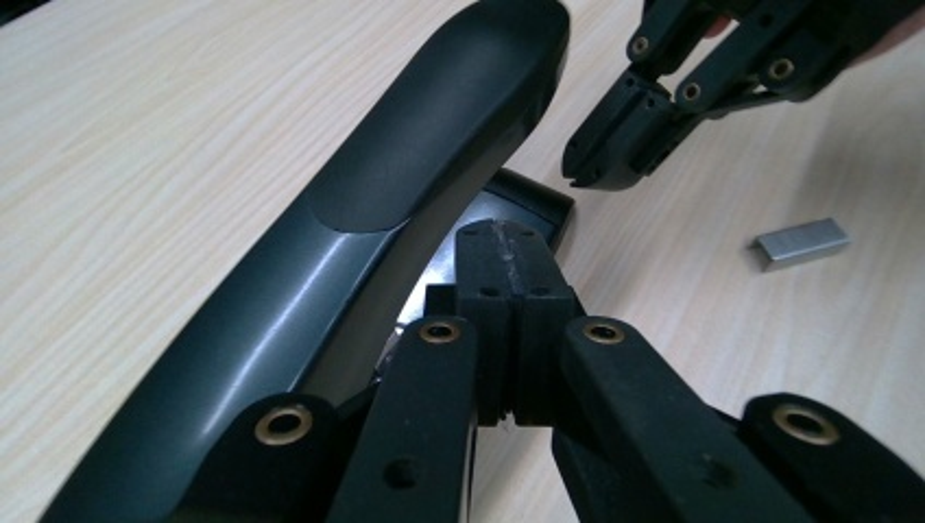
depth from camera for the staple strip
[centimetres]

19.2

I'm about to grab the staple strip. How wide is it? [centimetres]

1.6

